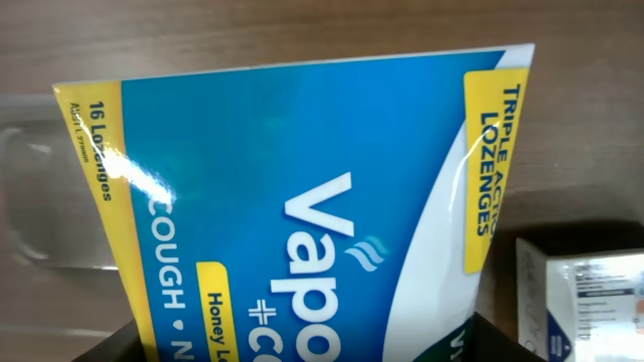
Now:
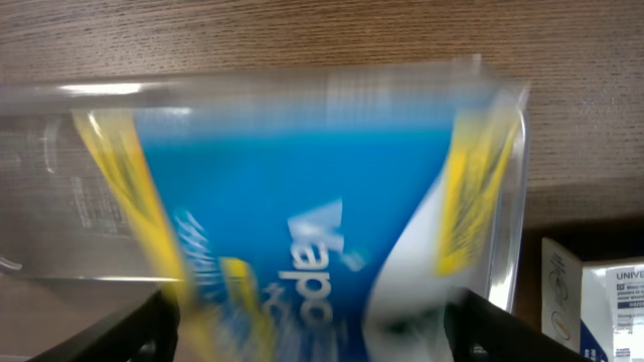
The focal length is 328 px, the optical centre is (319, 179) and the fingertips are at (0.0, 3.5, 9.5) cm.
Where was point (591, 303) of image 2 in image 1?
[555, 293]
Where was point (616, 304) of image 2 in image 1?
[576, 293]
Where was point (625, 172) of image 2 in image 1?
[585, 181]
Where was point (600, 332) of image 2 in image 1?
[563, 319]
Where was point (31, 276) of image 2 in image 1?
[55, 264]
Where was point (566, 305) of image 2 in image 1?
[535, 297]
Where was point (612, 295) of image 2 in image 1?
[572, 285]
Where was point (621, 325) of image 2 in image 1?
[581, 313]
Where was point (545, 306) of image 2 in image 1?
[520, 301]
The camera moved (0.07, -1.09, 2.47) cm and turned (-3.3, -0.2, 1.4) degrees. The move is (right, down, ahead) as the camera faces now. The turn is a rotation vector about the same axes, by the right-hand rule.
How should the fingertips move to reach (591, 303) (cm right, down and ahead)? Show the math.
In image 1: (555, 293)
Lens distortion: small
With the camera's turn undone = (555, 293) rotated by (3.3, 0.2, -1.4) degrees = (555, 267)
Shift in x = 555 - 591 = -36 px
Pixels from centre = 555 - 319 = 236 px
Depth = (focal length * move right - pixels from centre * move ahead) / shift = (328 * 0.07 - 236 * 2.47) / (-36) = (22.96 - 582.92) / (-36) = -559.96 / (-36) = 15.6 cm
Right of the camera ~ 13.1 cm
Down from the camera ~ 6.0 cm
Offset = (right, down, depth) - fingertips = (13.1, 6.0, 15.6) - (0.0, 3.5, 9.5) = (13.1, 2.5, 6.1) cm
Between the fingers? no
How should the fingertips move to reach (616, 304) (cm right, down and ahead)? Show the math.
In image 1: (576, 293)
Lens distortion: small
With the camera's turn undone = (576, 293) rotated by (3.3, 0.2, -1.4) degrees = (576, 266)
Shift in x = 576 - 616 = -40 px
Pixels from centre = 576 - 319 = 257 px
Depth = (focal length * move right - pixels from centre * move ahead) / shift = (328 * 0.07 - 257 * 2.47) / (-40) = (22.96 - 634.79) / (-40) = -611.83 / (-40) = 15.3 cm
Right of the camera ~ 14.0 cm
Down from the camera ~ 5.9 cm
Offset = (right, down, depth) - fingertips = (14.0, 5.9, 15.3) - (0.0, 3.5, 9.5) = (14.0, 2.4, 5.8) cm
Between the fingers? no
